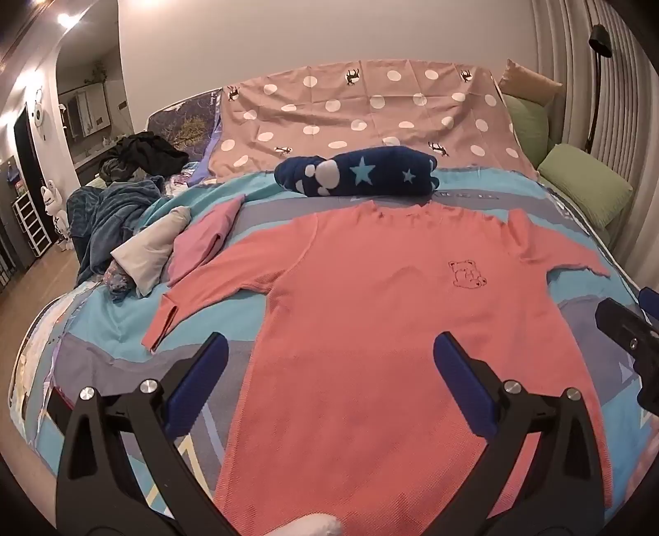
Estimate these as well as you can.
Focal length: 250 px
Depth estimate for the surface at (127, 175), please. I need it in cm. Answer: 82.6 cm
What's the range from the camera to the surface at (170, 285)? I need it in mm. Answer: 467 mm
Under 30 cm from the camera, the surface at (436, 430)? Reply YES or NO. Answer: YES
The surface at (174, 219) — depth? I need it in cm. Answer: 65.1 cm
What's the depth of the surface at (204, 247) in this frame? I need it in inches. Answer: 18.2 in
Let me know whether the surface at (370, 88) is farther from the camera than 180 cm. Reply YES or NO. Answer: NO
